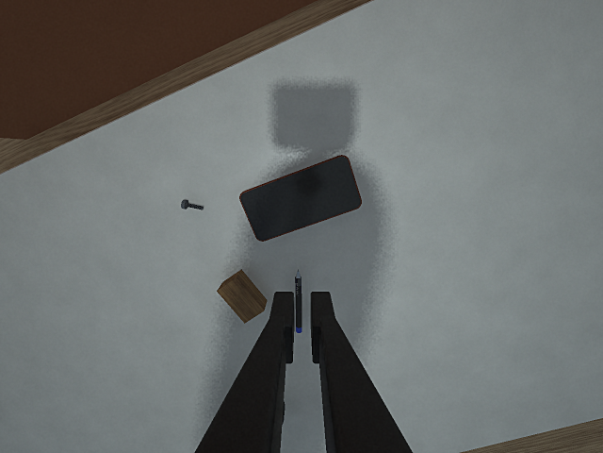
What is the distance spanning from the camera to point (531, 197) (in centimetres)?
31.7

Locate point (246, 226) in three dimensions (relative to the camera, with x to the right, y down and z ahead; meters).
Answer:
(-0.073, 0.001, 0.336)

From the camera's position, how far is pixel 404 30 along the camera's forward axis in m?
0.275

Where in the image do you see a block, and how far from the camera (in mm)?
[242, 296], 332 mm

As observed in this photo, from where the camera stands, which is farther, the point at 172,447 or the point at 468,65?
the point at 172,447

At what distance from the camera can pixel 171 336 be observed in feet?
1.254

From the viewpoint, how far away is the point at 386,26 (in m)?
0.274

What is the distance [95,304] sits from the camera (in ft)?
1.219

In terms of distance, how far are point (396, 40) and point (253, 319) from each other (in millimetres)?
392

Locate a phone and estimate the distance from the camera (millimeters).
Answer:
(301,198), 316 millimeters

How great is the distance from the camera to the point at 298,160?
1.025 ft

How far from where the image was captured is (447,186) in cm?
31.6

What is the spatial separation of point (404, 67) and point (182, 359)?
49.8cm

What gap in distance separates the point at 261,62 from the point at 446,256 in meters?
0.331

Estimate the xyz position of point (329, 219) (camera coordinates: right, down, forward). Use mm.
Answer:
(36, -9, 330)

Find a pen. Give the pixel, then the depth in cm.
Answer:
(298,302), 35.2 cm

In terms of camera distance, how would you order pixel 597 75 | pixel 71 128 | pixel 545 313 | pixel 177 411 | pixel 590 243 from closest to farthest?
pixel 597 75
pixel 590 243
pixel 545 313
pixel 177 411
pixel 71 128

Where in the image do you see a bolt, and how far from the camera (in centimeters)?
(186, 205), 32.2 centimeters

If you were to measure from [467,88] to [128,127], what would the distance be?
0.400m

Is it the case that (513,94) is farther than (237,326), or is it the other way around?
(237,326)

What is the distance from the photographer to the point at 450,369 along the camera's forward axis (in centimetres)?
38.5
